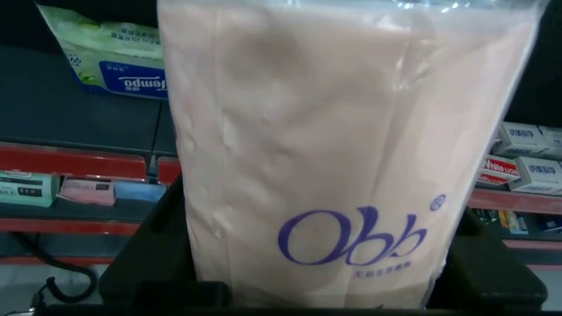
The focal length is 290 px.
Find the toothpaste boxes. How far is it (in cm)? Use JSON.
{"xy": [527, 162], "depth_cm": 53.9}
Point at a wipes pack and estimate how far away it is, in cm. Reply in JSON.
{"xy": [114, 57], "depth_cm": 32.2}
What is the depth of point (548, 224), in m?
1.023
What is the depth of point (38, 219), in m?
0.665
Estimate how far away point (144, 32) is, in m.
0.326
